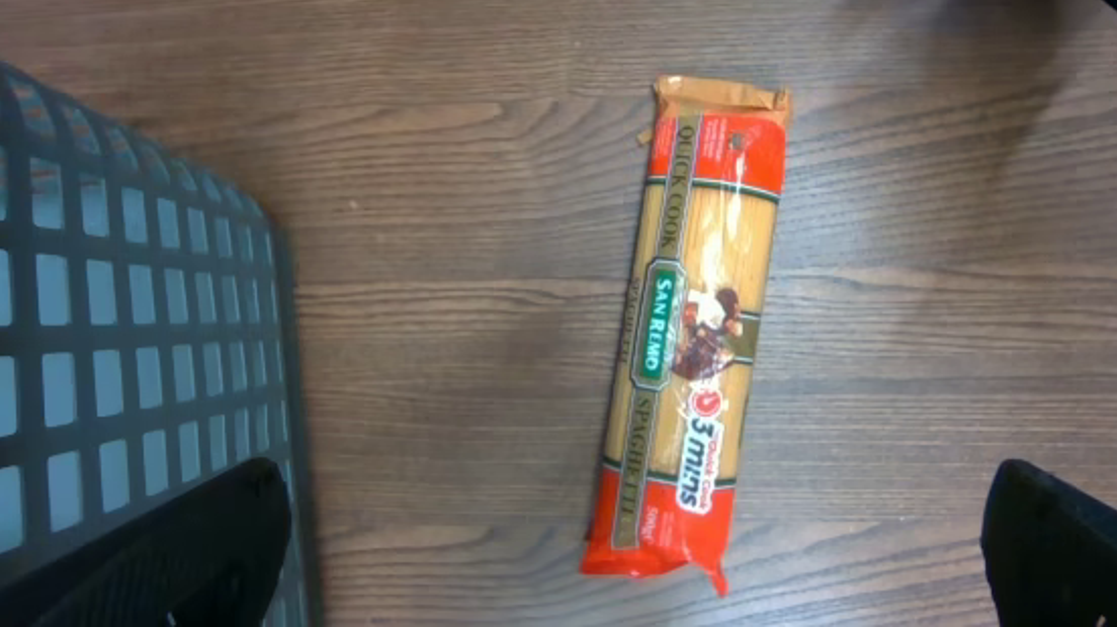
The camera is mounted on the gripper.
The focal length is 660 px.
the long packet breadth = 3.3 inches
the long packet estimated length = 12.3 inches
